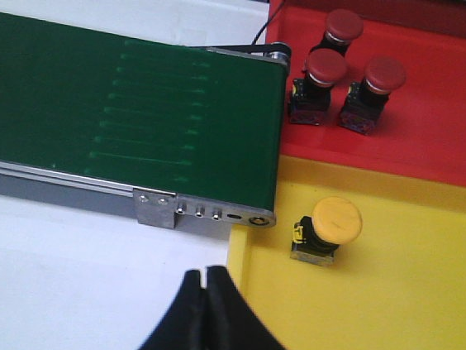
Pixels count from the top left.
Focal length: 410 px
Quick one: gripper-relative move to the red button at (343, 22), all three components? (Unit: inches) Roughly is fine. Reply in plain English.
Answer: Expressed in the hand's own frame, the displacement to the red button at (343, 22) is 5 inches to the right, 3 inches up and 13 inches forward.
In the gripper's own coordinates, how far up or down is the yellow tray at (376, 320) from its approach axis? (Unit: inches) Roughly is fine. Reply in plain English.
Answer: In the gripper frame, the yellow tray's up/down displacement from the approach line is 6 inches down.
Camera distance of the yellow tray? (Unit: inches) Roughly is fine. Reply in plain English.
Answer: In camera coordinates, the yellow tray has a depth of 14 inches.
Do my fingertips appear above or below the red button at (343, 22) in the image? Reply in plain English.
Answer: The fingertips appear below the red button at (343, 22) in the image.
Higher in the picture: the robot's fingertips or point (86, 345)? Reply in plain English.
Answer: The robot's fingertips are higher in the picture.
